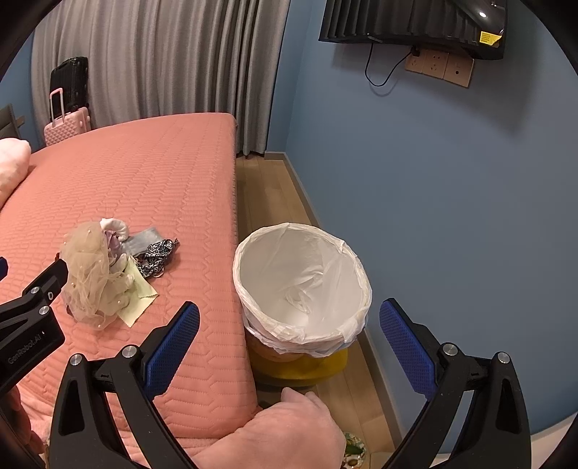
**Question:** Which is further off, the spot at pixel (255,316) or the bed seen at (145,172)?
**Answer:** bed seen at (145,172)

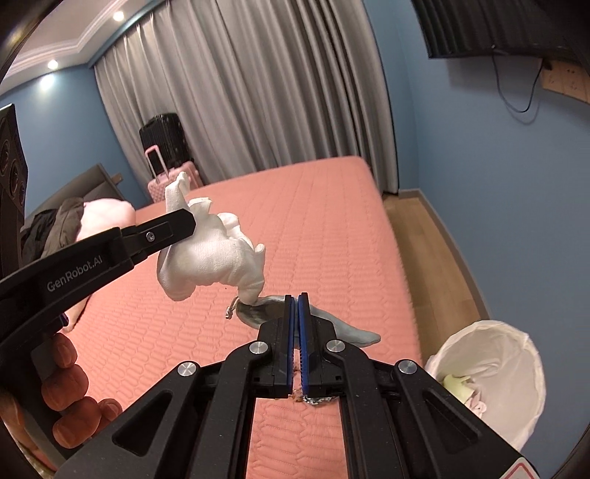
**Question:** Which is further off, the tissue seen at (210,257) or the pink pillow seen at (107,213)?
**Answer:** pink pillow

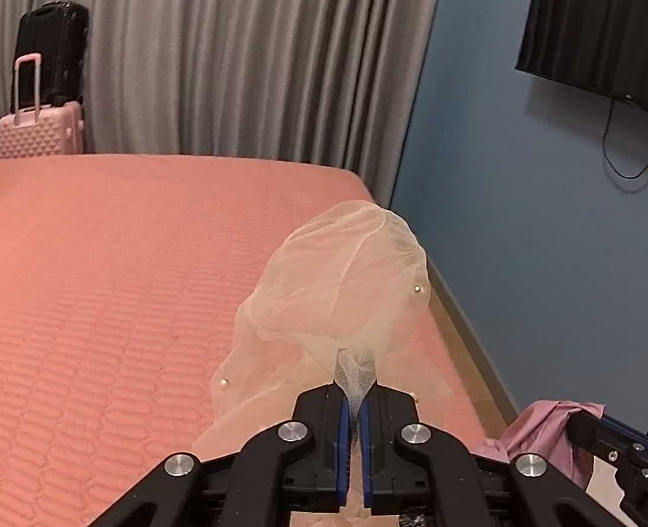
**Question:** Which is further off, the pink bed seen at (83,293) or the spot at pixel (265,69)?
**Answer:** spot at pixel (265,69)

